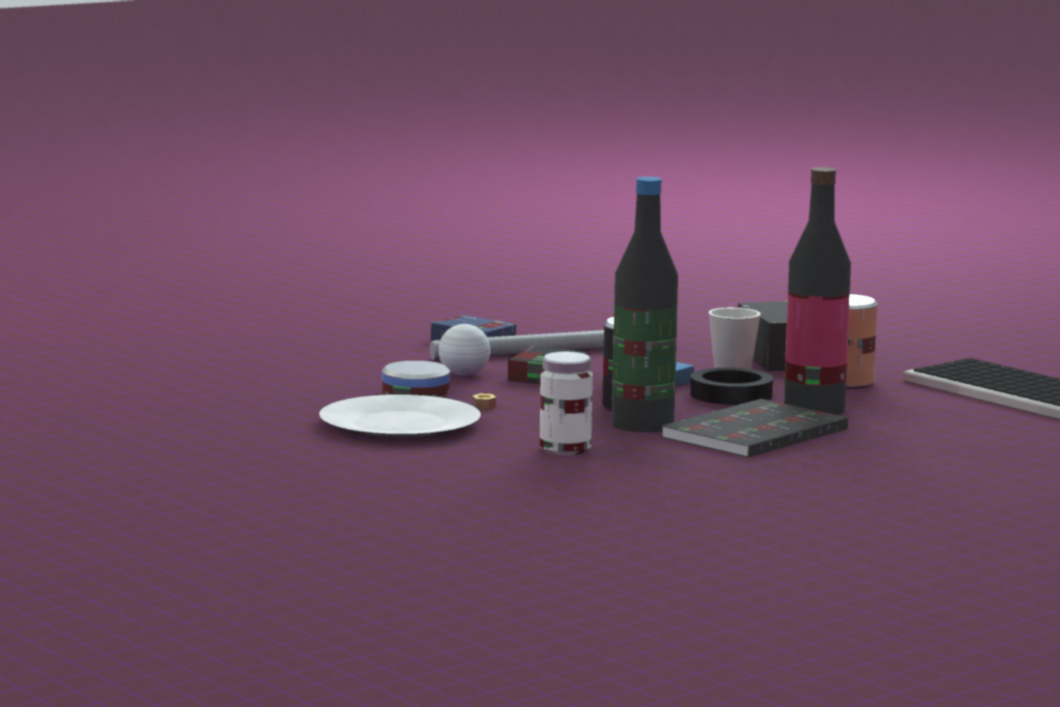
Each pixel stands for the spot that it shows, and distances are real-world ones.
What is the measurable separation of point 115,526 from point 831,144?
2992mm

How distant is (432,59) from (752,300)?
9.668 ft

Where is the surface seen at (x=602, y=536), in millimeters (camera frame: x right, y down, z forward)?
(76, 192, 2995)

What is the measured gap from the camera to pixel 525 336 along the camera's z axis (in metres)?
3.826

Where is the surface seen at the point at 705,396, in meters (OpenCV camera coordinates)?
(0.219, 0.054, 3.585)

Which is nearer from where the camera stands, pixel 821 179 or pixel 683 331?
pixel 821 179

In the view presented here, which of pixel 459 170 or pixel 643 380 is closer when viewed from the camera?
pixel 643 380

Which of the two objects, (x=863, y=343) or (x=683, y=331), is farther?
(x=683, y=331)

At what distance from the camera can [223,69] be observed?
676.2 cm

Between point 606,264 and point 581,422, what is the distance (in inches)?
46.31

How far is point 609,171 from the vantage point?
5361 millimetres

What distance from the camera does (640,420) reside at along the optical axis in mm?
3426

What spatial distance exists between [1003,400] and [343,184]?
1.876 metres

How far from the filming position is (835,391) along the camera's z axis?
3.521m

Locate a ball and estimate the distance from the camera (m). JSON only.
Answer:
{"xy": [464, 349], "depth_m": 3.669}

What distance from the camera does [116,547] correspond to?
9.612 feet

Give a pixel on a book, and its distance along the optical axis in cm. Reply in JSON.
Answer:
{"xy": [754, 427], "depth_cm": 340.3}

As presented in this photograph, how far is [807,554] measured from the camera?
294.4cm

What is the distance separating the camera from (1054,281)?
4.390m
